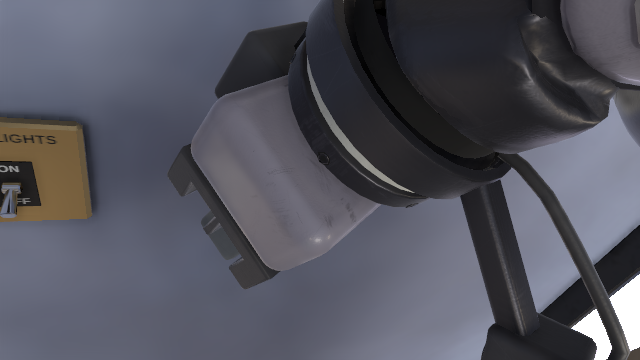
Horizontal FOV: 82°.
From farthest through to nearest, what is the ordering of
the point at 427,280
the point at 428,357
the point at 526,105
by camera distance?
1. the point at 428,357
2. the point at 427,280
3. the point at 526,105

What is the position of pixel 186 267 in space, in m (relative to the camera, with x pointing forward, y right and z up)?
(0.382, -0.137, -0.090)

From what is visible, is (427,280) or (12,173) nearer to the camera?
(12,173)

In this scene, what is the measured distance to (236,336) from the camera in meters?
0.509

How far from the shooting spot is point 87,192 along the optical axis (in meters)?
0.278

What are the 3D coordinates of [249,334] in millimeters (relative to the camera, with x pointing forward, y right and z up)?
(517, -98, -215)

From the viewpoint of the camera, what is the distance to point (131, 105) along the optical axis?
0.254 m

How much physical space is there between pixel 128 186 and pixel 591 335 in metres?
1.247

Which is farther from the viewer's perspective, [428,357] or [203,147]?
[428,357]

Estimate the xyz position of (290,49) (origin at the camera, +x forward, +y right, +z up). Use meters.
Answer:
(0.127, -0.010, 0.044)

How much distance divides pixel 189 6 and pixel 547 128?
22.0cm

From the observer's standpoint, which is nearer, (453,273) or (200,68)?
(200,68)

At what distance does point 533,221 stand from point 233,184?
1.970 feet

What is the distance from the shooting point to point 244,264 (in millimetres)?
118

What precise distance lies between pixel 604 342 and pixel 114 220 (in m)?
1.473

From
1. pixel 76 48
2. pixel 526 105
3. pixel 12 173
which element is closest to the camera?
pixel 526 105

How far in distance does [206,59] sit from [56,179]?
13.6cm

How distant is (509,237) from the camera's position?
0.099 metres

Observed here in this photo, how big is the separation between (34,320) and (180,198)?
20.0cm

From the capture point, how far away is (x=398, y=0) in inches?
3.12

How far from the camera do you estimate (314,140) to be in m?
0.098

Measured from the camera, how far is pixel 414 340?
76.0 cm

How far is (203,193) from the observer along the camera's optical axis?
11.5cm
